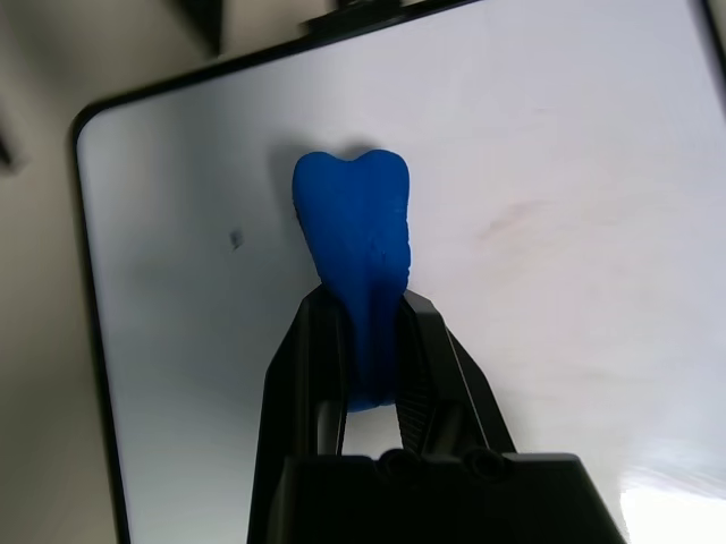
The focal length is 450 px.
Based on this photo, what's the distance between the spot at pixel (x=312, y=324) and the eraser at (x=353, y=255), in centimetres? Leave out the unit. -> 2.6
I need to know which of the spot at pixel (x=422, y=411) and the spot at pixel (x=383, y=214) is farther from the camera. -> spot at pixel (x=383, y=214)
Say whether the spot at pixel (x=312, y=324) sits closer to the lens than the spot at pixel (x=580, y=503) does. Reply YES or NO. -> NO
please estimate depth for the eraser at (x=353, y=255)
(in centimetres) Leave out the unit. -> 11.8
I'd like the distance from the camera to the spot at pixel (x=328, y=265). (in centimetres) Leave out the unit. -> 11.8
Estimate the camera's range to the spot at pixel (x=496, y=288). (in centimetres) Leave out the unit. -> 15.4
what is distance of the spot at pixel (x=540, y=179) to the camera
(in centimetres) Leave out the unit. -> 15.3
